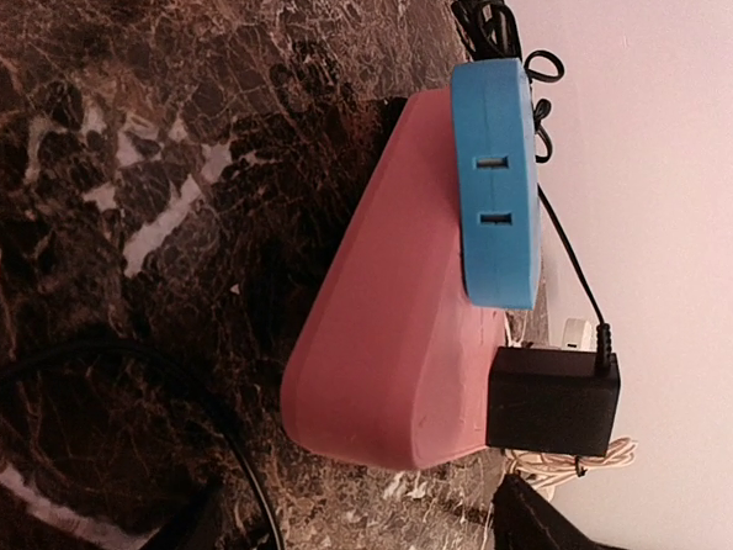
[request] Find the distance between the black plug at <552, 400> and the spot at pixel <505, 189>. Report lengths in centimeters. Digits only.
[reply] 8.5
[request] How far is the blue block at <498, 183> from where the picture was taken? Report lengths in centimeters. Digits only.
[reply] 9.0
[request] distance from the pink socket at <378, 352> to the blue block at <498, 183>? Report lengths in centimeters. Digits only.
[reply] 4.6
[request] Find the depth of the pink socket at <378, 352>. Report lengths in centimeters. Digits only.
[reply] 8.1
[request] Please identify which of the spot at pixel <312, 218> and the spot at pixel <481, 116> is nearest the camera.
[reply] spot at pixel <481, 116>
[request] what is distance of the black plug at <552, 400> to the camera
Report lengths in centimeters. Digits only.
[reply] 13.5
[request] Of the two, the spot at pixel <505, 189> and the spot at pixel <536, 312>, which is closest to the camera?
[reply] spot at pixel <505, 189>
